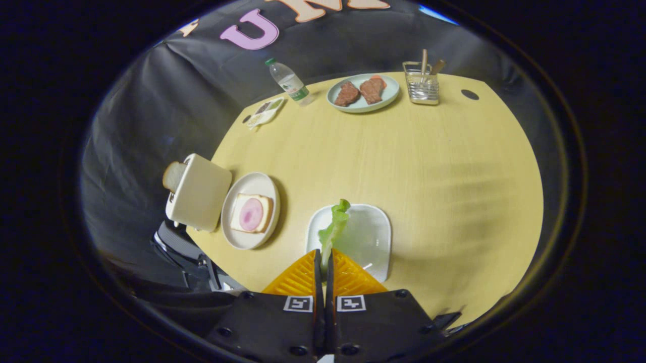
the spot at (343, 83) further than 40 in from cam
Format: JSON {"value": false}
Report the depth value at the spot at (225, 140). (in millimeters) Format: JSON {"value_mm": 656}
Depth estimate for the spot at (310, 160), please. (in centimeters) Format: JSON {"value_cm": 37.3}
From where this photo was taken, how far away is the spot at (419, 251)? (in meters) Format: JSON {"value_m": 0.212}
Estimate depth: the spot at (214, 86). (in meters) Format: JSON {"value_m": 0.614}
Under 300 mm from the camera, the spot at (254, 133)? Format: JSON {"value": false}
